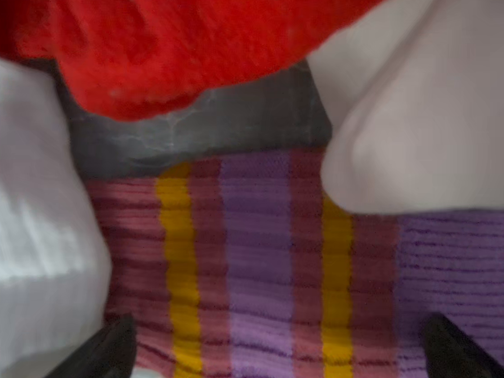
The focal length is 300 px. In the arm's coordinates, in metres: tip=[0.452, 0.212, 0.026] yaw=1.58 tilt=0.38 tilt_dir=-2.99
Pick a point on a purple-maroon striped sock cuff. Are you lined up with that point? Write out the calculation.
Purple-maroon striped sock cuff: pixel (310, 273)
Where the gripper would land: (278, 326)
Offset right in the image ≈ 0.010 m
Offset up in the image ≈ 0.017 m
Image right, in the arm's axes = (cos(yaw), sin(yaw)) = (cos(1.58), sin(1.58)) = (-0.009, 1.000)
Image up, in the arm's axes = (-sin(yaw), cos(yaw)) = (-1.000, -0.009)
Move = offset right · image right + offset up · image up = 0.010 · (-0.009, 1.000) + 0.017 · (-1.000, -0.009) = (-0.017, 0.010) m
Target = tip + move = (0.452, 0.212) + (-0.017, 0.010) = (0.435, 0.222) m
Distance to move = √((-0.017)² + 0.010²) = 0.01972 m
Lined up (within 0.02 m)? 0.01972 < 0.02, so yes
